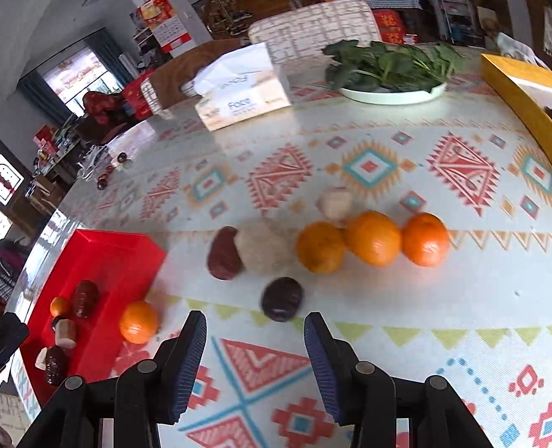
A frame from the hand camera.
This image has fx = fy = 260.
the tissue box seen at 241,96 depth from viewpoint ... 13.5 in
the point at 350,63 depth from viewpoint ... 11.5 in
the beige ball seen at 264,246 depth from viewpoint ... 6.6 in
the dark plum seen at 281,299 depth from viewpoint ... 5.9 in
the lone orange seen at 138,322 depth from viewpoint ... 6.8 in
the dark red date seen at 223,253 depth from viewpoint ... 7.3 in
